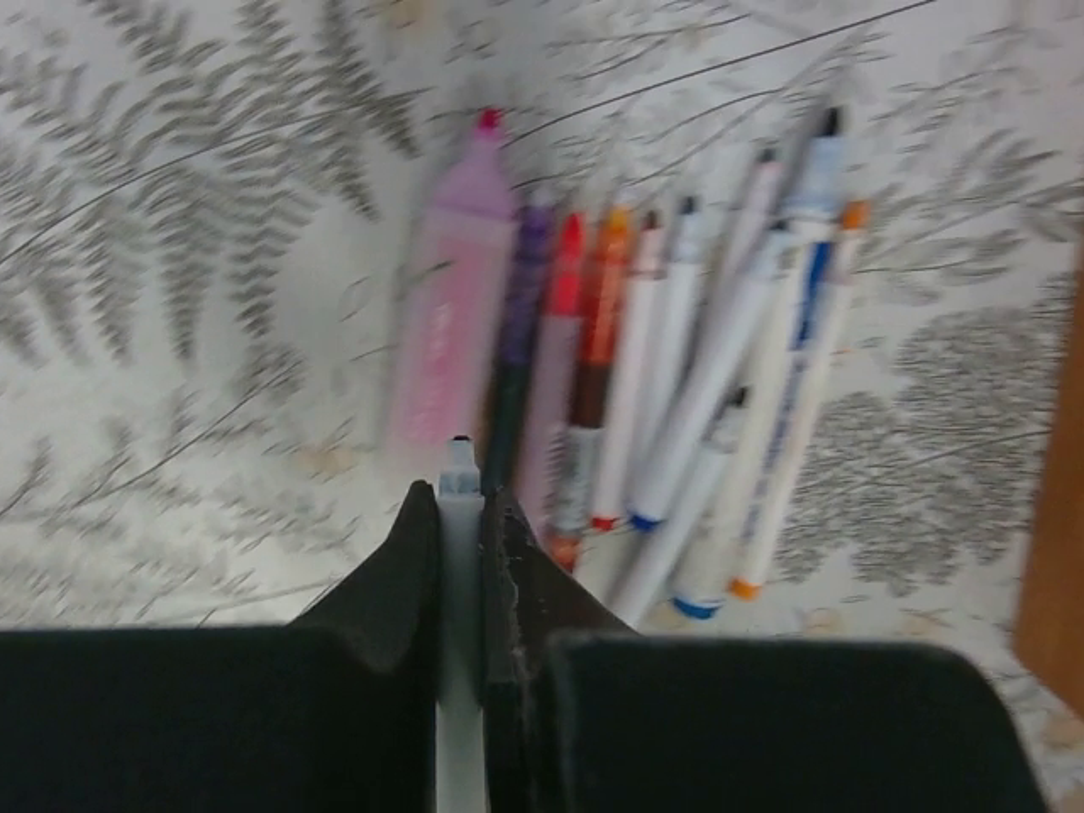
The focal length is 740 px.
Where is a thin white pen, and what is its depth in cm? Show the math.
Position in the image: (730, 334)
Edges: (637, 525), (783, 225)
Span in the image = √((783 − 637)² + (525 − 225)²) = 334 px
Physical span ≈ 8.6 cm
Distance from the camera = focal length × physical span ÷ span in the image = 740 × 8.6 ÷ 334 = 19.1 cm
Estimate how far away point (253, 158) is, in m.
0.187
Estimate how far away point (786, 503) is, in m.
0.202
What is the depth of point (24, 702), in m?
0.032
